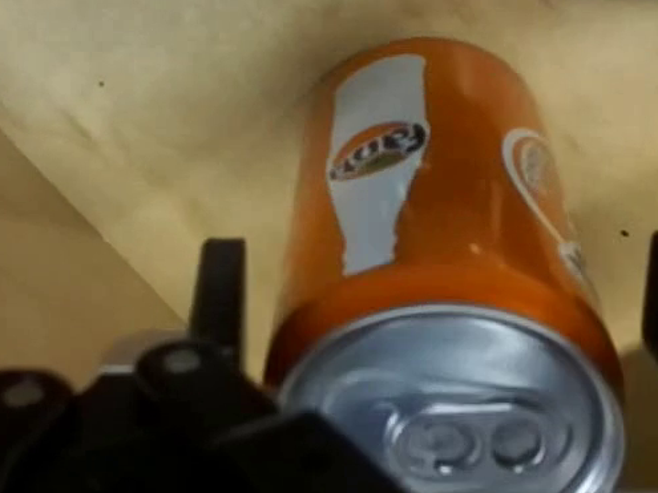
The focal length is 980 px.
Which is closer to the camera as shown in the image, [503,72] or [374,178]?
[374,178]

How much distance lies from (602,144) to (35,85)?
136 mm

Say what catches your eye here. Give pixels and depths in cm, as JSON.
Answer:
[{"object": "orange soda can", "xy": [434, 203], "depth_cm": 15.3}]

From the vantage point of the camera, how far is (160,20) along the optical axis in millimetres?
222

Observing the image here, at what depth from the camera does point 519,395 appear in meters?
0.140

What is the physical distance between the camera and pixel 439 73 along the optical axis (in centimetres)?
19.7

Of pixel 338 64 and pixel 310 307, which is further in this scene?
pixel 338 64

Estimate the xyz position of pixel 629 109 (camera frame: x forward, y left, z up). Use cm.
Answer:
(22.8, -6.9, 3.2)

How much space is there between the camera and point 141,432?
0.116m

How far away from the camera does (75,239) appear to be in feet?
0.799

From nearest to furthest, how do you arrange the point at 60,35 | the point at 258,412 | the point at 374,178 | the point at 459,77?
1. the point at 258,412
2. the point at 374,178
3. the point at 459,77
4. the point at 60,35

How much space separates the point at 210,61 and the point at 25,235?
0.060 metres

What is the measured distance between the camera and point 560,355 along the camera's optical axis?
0.138 metres

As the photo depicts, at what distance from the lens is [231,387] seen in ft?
0.383

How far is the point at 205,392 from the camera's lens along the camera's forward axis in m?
0.115

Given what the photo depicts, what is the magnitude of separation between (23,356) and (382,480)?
0.440 ft

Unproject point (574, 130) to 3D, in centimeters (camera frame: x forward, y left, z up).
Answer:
(23.1, -5.7, 2.7)

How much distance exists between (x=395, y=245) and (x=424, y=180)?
1.9 cm
